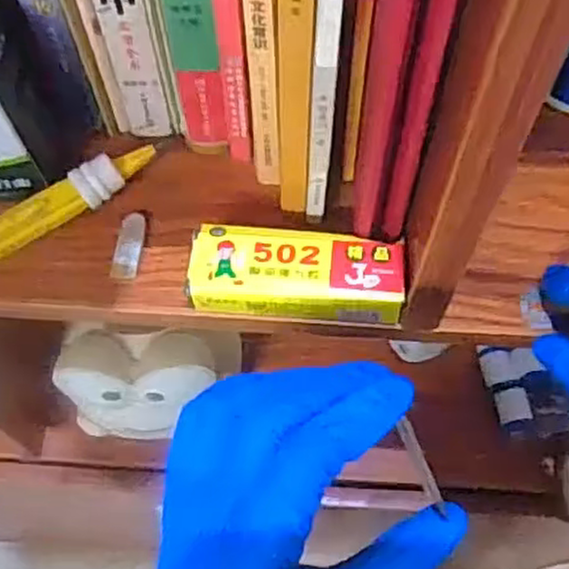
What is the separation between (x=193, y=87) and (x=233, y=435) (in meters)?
0.196

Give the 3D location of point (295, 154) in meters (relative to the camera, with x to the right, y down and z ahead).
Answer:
(0.005, -0.060, 0.330)

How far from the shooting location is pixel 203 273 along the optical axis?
13.22 inches

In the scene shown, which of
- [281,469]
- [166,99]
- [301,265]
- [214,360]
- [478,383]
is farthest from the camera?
[478,383]

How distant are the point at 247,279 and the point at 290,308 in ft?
0.081

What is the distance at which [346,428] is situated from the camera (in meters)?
0.229

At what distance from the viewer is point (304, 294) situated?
331mm

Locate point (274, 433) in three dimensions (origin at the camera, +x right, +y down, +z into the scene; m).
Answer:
(-0.003, 0.048, 0.230)

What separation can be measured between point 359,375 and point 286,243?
112 millimetres

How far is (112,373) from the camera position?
2.024 feet

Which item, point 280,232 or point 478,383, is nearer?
point 280,232

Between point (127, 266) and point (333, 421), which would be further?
point (127, 266)

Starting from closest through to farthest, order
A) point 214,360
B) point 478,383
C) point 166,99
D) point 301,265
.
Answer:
point 301,265
point 166,99
point 214,360
point 478,383

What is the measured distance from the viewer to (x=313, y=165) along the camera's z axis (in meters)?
0.328

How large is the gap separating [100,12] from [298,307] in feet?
0.526

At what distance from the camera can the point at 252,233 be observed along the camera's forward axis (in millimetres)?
347

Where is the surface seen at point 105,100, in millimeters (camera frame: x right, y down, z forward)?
(-94, -97, 376)

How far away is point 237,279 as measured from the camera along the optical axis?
33.3 cm

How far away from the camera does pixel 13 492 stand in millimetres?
1378

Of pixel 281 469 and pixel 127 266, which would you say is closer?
pixel 281 469

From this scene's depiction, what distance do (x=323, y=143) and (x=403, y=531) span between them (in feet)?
0.528

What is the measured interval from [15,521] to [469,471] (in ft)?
3.268

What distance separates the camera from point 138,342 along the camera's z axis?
24.25 inches
